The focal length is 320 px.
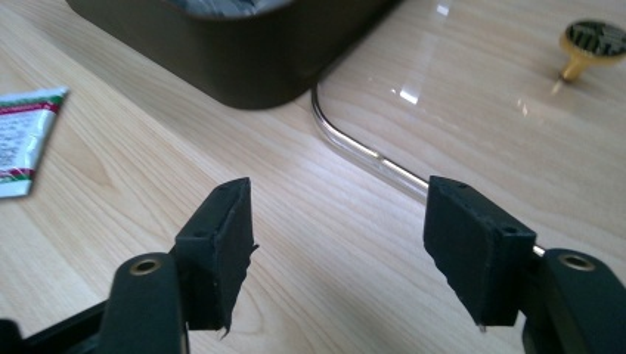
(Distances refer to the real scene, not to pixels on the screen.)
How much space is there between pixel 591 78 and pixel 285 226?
20.8cm

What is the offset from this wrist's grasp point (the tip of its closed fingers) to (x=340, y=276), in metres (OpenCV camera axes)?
(0.004, 0.040, 0.036)

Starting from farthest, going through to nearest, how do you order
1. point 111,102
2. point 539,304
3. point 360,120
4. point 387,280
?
point 111,102, point 360,120, point 387,280, point 539,304

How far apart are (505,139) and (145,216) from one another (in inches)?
7.94

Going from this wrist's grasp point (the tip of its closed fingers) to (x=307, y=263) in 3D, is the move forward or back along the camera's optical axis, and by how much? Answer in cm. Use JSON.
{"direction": "forward", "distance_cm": 4.0}

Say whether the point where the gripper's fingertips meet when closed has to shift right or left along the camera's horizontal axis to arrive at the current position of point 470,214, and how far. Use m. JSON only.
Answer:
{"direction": "right", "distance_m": 0.029}

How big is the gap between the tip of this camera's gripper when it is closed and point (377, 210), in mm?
57

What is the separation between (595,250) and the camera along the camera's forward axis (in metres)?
0.15

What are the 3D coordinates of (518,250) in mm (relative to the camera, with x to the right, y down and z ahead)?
(43, 15, 67)

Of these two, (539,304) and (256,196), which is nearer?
(539,304)

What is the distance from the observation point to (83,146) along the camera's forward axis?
19.5cm

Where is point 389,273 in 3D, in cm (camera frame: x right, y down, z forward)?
(3.5, 4.5, 14.7)

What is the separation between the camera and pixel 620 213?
0.15 meters

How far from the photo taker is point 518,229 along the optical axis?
67 mm

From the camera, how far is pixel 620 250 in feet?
0.48

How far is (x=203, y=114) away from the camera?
20.2 centimetres

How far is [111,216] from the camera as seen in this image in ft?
0.56

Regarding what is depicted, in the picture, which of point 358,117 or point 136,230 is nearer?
point 136,230

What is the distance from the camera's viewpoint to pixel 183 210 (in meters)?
0.17

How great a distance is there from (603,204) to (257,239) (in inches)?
6.77

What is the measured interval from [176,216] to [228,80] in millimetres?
80

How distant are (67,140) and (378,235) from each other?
197 millimetres

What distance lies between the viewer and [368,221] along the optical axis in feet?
0.53

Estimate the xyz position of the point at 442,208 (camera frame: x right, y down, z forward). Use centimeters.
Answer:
(3.5, 0.9, 8.7)

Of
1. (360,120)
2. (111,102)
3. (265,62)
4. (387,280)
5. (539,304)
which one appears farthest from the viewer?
(111,102)

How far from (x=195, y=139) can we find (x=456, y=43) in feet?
0.61

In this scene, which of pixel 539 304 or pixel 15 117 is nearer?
pixel 539 304
